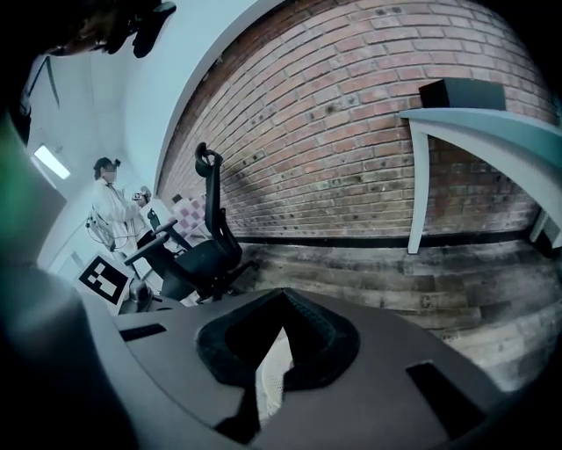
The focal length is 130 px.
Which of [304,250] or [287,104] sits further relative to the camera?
[304,250]

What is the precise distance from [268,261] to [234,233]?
0.699 metres

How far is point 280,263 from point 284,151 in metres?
0.827

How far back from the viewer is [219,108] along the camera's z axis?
25.33 inches

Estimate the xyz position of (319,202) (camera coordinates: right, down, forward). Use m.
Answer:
(0.224, -0.125, 0.792)

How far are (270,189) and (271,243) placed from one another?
61.5 centimetres

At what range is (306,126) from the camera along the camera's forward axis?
544mm

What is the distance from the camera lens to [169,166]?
1.398 metres

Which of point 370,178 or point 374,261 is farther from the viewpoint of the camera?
point 374,261

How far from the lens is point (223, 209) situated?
855 millimetres

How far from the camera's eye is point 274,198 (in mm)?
938

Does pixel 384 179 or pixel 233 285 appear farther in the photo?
pixel 233 285

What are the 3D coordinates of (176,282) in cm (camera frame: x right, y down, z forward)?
(-60.0, 33.5, 59.2)

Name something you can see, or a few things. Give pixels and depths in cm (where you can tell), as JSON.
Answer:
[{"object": "brick wall", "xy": [351, 105]}, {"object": "person", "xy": [109, 206]}, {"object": "chair", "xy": [197, 250], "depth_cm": 90.8}, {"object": "bin", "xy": [273, 373]}]

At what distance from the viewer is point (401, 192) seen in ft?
1.687

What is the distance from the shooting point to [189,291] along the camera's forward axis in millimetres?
599

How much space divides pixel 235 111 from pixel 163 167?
1753mm

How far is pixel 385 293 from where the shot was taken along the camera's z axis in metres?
0.544
